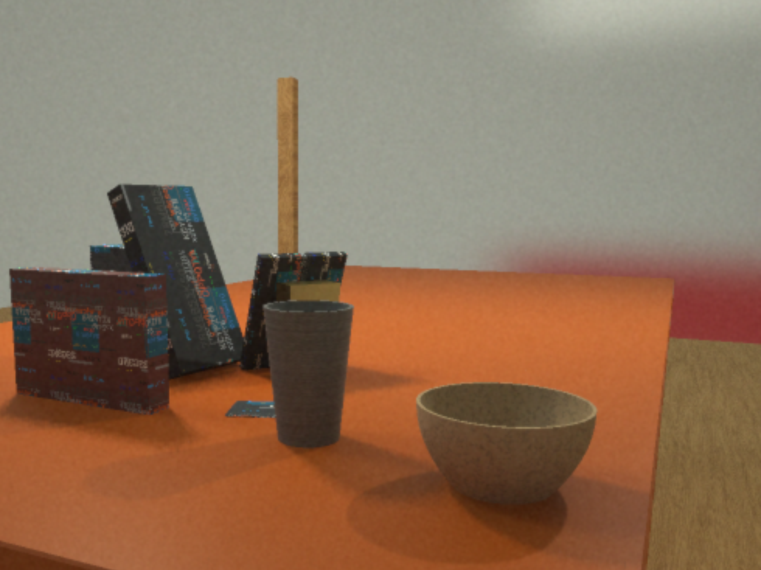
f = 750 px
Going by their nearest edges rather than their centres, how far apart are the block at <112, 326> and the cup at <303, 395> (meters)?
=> 0.13
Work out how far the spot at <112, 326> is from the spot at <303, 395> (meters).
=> 0.22
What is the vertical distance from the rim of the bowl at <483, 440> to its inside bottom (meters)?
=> 0.06
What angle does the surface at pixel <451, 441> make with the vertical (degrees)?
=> 12
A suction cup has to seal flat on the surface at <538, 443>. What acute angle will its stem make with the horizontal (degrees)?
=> 8
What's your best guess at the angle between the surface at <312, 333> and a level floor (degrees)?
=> 84
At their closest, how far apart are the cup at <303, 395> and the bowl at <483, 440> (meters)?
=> 0.08
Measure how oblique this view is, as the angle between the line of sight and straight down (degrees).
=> 84
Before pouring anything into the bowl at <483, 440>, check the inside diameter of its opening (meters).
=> 0.12
